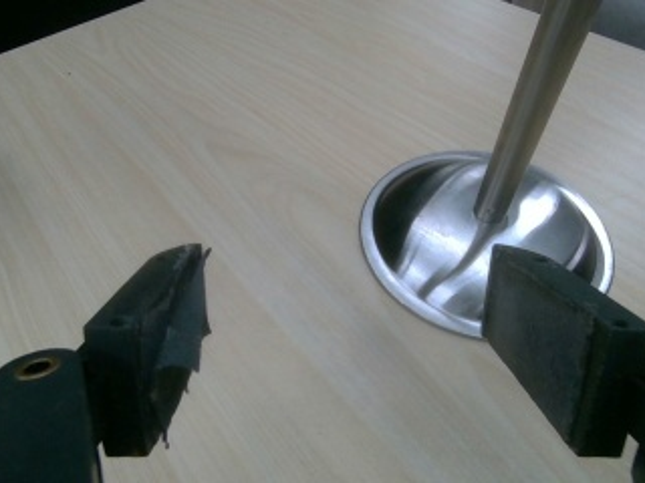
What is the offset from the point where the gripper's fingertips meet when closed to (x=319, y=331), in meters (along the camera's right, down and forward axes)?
(-0.006, 0.042, 0.122)

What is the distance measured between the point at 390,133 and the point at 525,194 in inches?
4.06

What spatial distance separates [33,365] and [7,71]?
0.469 meters

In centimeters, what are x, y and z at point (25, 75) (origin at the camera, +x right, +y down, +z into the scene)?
(-28.3, -15.8, 40.2)

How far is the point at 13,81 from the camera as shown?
15.64 inches

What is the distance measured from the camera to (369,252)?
0.850 ft

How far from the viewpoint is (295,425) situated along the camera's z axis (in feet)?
0.680

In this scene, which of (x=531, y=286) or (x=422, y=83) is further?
(x=422, y=83)

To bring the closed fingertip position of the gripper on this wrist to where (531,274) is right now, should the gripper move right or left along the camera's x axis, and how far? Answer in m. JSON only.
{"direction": "right", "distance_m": 0.036}

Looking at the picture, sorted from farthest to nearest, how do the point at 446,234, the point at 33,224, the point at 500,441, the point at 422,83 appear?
the point at 422,83 > the point at 33,224 > the point at 446,234 > the point at 500,441

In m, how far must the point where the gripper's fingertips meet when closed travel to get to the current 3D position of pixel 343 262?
0.148

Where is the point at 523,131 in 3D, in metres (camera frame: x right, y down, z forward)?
(0.090, -0.050, 0.201)

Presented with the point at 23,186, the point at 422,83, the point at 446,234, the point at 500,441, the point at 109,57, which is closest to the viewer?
the point at 500,441

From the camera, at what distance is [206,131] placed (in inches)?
13.30

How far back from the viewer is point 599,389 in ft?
0.228

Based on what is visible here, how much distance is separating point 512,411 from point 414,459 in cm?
5.2

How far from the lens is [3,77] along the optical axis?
1.316 feet

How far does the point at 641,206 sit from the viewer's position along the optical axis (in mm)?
276

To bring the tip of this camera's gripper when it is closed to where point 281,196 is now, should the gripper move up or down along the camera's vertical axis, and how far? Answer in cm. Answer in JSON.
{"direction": "up", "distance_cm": 3.7}

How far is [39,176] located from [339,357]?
262mm

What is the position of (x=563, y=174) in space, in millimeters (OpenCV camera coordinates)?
(159, -45, 295)

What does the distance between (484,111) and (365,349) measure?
0.212 m

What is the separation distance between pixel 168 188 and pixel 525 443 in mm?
259

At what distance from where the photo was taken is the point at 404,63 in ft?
1.242

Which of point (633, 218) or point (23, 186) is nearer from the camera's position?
point (633, 218)

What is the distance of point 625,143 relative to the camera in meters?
0.309

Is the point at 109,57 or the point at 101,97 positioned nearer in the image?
the point at 101,97
